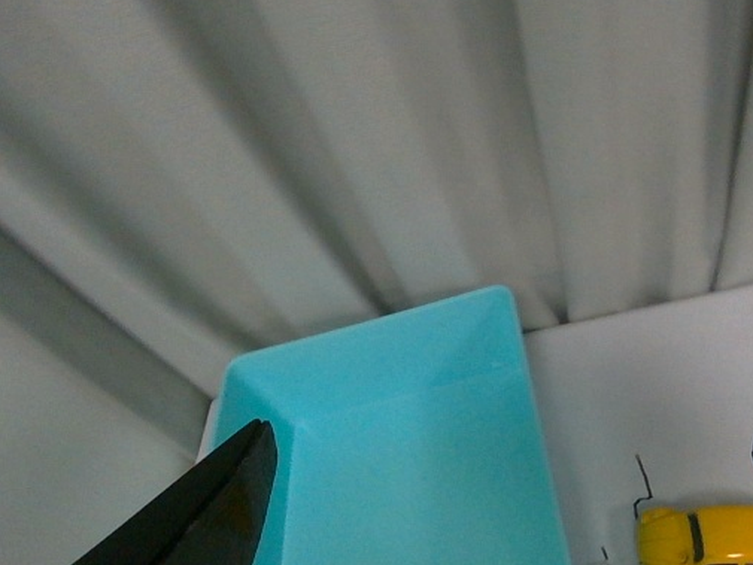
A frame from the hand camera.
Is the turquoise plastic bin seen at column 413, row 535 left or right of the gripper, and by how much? 37 mm to the left
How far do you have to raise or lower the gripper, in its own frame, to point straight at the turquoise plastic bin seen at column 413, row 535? 311 mm down
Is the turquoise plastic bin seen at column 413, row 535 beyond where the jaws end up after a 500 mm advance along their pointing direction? Nope
